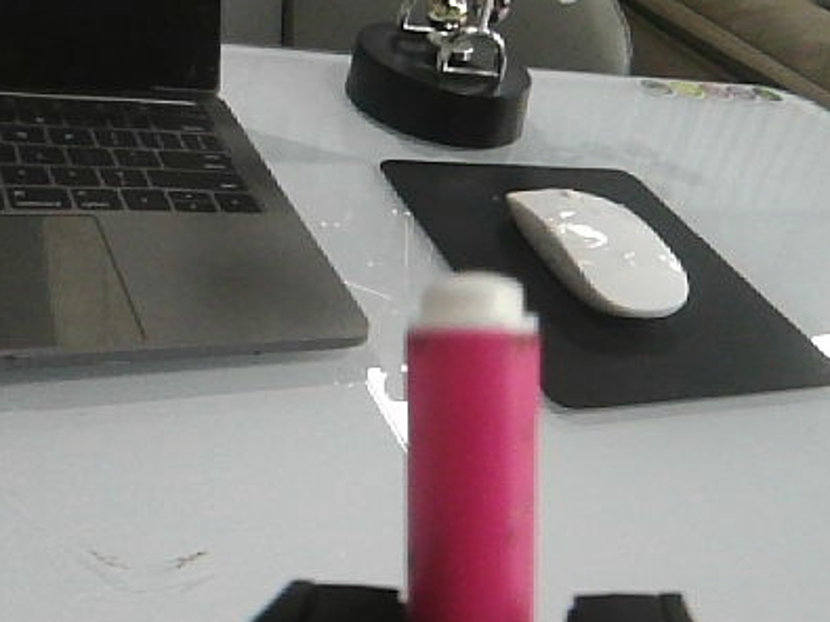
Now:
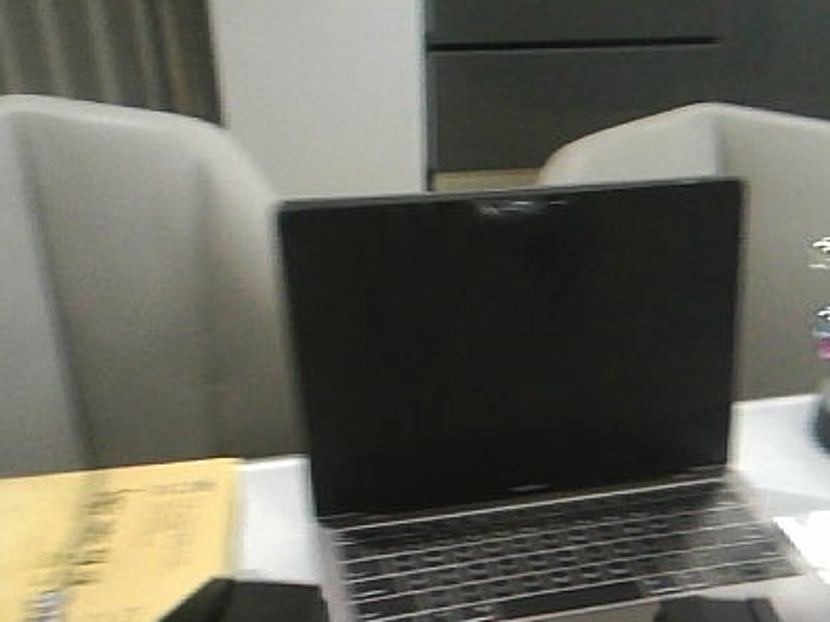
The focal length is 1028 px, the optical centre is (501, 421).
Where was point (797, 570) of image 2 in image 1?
[265, 208]
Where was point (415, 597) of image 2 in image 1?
out of view
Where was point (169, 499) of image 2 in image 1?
out of view
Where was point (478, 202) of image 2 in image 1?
out of view
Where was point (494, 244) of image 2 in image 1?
out of view
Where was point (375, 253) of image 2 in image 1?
out of view
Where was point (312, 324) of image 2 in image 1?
out of view
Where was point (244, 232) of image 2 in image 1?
out of view
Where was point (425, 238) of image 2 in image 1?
out of view
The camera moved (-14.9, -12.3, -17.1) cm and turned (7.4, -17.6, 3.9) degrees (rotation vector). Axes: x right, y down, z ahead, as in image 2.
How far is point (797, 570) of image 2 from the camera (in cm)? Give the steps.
In image 1: (265, 208)
Lens distortion: small
Corrected for the turn = (265, 208) rotated by (-7.4, 17.6, -3.9) degrees = (578, 353)
Disparity in x = 578 - 797 = -219 px
Pixels from centre = 578 - 501 = 77 px
Depth = (focal length × move right - pixels from centre × move ahead) / disparity = (1028 × (-14.9) - 77 × (-17.1)) / (-219) = (-15317.2 - (-1316.7)) / (-219) = -14000.5 / (-219) = 63.9 cm
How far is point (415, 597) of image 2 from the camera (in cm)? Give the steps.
In image 1: out of view, so can't triangulate
Depth by eye ≈ 61.0 cm
